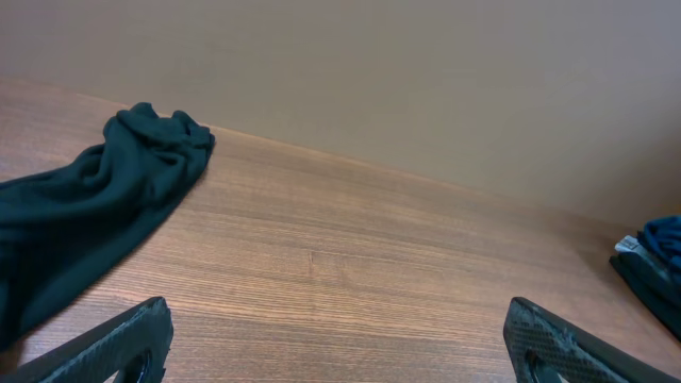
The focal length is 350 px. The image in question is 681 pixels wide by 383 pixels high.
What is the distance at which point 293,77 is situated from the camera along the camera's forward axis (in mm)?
557

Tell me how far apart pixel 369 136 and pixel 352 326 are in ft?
1.266

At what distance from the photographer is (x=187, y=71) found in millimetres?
533

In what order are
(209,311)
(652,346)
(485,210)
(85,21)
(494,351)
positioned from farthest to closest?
1. (485,210)
2. (85,21)
3. (652,346)
4. (494,351)
5. (209,311)

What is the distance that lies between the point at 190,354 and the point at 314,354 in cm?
9.5

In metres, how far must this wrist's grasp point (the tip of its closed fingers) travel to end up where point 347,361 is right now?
0.220

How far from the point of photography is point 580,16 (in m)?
0.555

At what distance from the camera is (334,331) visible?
309mm

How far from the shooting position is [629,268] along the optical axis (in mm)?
594

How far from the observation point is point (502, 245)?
1.811 feet

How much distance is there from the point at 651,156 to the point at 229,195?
2.842 ft

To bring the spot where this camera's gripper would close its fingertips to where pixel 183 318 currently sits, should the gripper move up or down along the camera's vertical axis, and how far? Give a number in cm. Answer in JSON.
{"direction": "down", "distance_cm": 6.6}

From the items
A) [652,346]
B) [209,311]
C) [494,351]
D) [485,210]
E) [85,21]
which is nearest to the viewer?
[209,311]

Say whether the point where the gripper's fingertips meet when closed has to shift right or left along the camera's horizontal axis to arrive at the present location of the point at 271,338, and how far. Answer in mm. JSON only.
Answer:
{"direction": "left", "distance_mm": 56}

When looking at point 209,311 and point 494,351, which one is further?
point 494,351

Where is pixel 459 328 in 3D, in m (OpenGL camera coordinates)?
(0.125, -0.144, -0.363)

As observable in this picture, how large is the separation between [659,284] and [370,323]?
523 mm

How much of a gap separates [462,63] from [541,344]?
57.8 cm

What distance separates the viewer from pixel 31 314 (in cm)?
23.4

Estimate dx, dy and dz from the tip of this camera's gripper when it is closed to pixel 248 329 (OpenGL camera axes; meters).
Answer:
(-0.075, -0.079, -0.188)

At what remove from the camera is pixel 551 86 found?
0.618m

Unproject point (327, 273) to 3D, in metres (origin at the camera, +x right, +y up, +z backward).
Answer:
(-0.015, -0.087, -0.368)

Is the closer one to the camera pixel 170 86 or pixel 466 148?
pixel 170 86

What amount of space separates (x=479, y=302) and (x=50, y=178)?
46.0 centimetres

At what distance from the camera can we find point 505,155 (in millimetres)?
690

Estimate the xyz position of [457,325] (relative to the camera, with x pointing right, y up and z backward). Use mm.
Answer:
(123, -141, -365)
